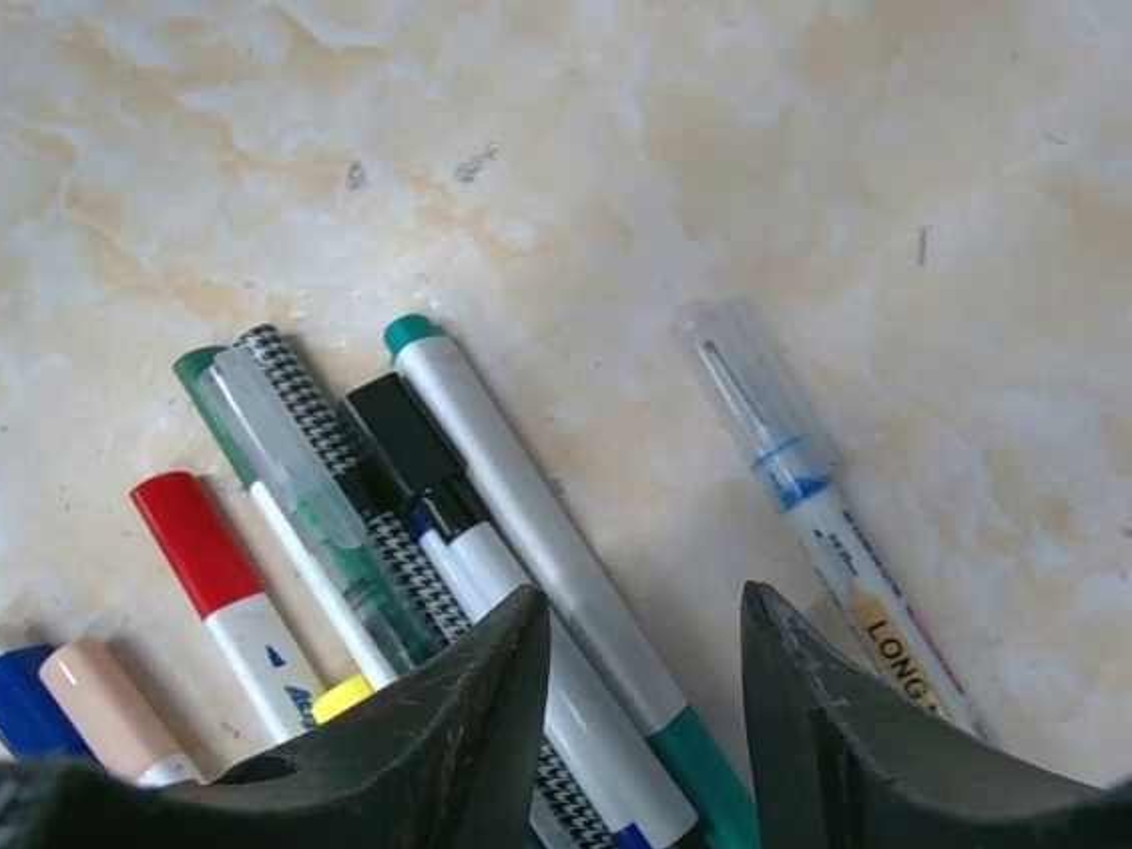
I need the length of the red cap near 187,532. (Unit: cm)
It measures roughly 3 cm.
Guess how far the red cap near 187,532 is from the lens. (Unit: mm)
Looks like 171 mm.
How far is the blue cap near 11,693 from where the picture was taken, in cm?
Its depth is about 17 cm.
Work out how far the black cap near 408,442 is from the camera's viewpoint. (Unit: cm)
Estimated at 16 cm.
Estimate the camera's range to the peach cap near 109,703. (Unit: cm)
Looks like 17 cm.
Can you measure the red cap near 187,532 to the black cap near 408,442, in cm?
Roughly 5 cm in a straight line.
